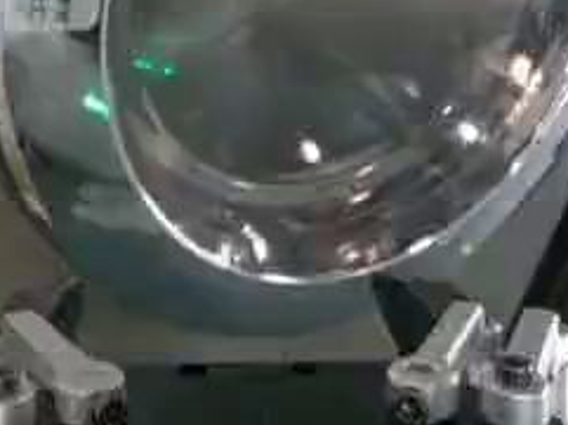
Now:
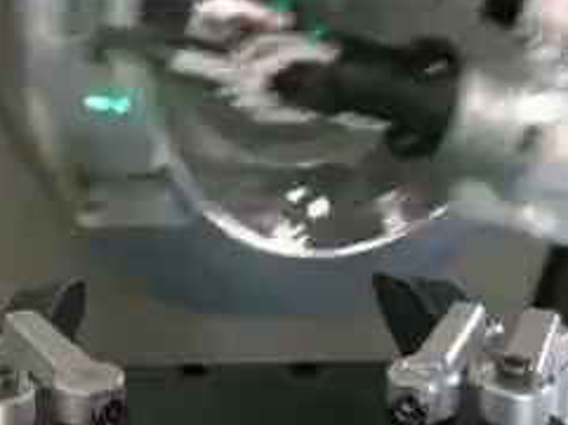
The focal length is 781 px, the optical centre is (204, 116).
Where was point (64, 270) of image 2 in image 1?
[30, 270]
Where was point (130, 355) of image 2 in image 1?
hidden
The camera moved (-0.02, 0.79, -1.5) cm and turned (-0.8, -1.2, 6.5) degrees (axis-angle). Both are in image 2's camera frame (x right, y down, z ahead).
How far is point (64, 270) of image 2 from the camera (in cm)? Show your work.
Same point in image 1: (30, 270)
Lens distortion: small
Without the rotation = (30, 270) rotated by (0.8, 1.2, -6.5) degrees = (65, 276)
Parallax in y = 276 - 270 = 6 px, too small to triangulate
Depth ≈ 58.5 cm
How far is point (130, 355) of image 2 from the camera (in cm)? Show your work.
Same point in image 1: hidden, so can't triangulate
Depth ≈ 62.8 cm
